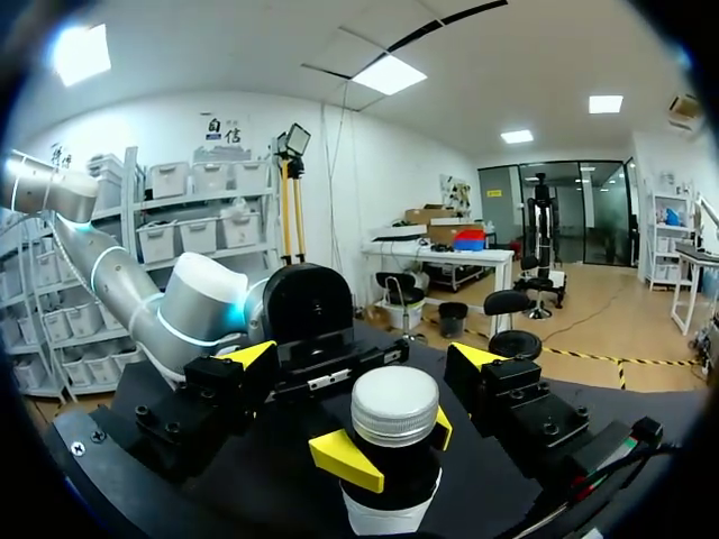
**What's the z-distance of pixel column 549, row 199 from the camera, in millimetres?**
roughly 2006 millimetres

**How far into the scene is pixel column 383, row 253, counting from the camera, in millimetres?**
roughly 2246 millimetres

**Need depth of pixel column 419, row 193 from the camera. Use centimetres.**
roughly 336.7 centimetres

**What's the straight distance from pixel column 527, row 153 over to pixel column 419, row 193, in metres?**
roughly 2.955 metres

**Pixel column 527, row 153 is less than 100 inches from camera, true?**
no

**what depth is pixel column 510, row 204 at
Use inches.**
roughly 169.5 inches

